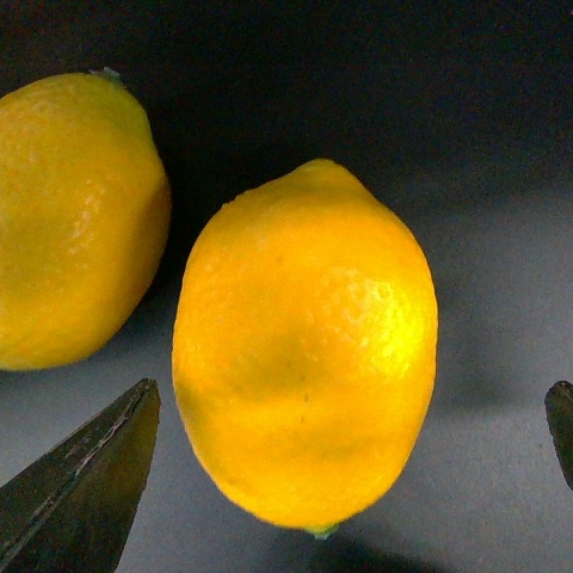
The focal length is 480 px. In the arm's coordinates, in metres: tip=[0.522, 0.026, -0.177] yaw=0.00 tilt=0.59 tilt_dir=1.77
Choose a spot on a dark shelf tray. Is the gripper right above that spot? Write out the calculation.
Dark shelf tray: pixel (550, 239)
Spot straight below the gripper: (347, 398)
Gap right in the image: about 0.058 m
Gap up in the image: about 0.041 m
Image right, in the arm's axes = (cos(yaw), sin(yaw)) = (cos(0.00), sin(0.00)) = (1.000, 0.000)
Image up, in the arm's axes = (-sin(yaw), cos(yaw)) = (0.000, 1.000)
Move = gap right * image right + gap up * image up = 0.058 * (1.000, 0.000) + 0.041 * (0.000, 1.000) = (0.058, 0.041) m
Target = tip + move = (0.522, 0.026) + (0.058, 0.041) = (0.580, 0.067) m
Distance to move = sqrt(0.058^2 + 0.041^2) = 0.071 m
Lined up (within 0.02 m)? 0.071 >= 0.02, so no
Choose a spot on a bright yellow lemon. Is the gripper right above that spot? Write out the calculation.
Bright yellow lemon: pixel (305, 346)
Spot straight below the gripper: (347, 398)
Gap right in the image: about -0.008 m
Gap up in the image: about 0.011 m
Image right, in the arm's axes = (cos(yaw), sin(yaw)) = (cos(0.00), sin(0.00)) = (1.000, 0.000)
Image up, in the arm's axes = (-sin(yaw), cos(yaw)) = (0.000, 1.000)
Move = gap right * image right + gap up * image up = -0.008 * (1.000, 0.000) + 0.011 * (0.000, 1.000) = (-0.008, 0.011) m
Target = tip + move = (0.522, 0.026) + (-0.008, 0.011) = (0.514, 0.037) m
Distance to move = sqrt((-0.008)^2 + 0.011^2) = 0.014 m
Lined up (within 0.02 m)? 0.014 < 0.02, so yes
